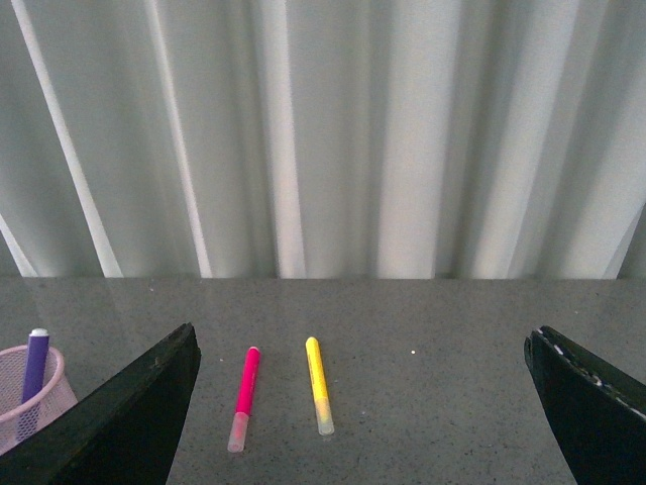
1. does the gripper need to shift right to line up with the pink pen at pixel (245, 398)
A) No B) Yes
A)
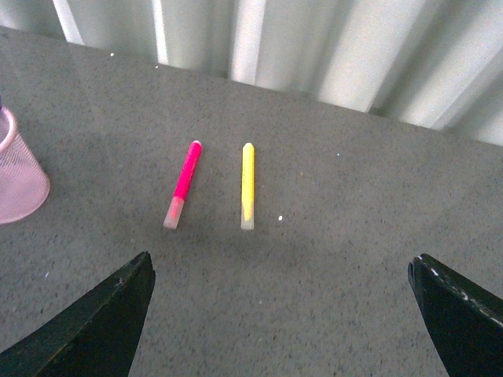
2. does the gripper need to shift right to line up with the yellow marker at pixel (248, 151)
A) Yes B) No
B)
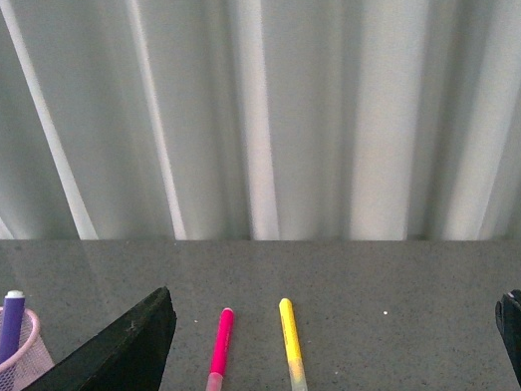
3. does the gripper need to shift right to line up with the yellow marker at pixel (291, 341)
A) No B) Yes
A)
